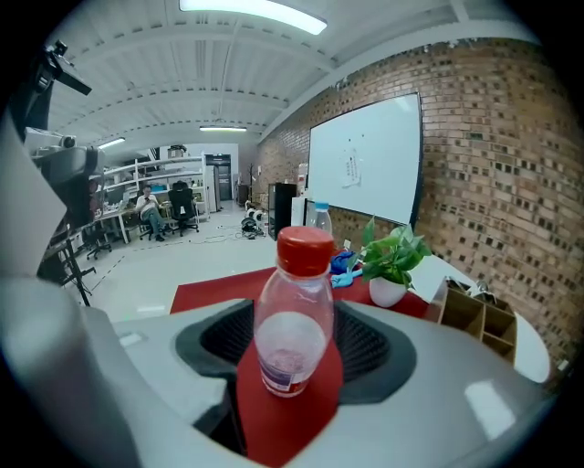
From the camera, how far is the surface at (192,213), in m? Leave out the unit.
2.746
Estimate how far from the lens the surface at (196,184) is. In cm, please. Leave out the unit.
338.9
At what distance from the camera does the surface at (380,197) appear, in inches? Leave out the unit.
34.9
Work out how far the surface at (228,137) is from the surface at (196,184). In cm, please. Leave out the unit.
179.0
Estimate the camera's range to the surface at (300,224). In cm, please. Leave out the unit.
191.6
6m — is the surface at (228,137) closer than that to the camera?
yes
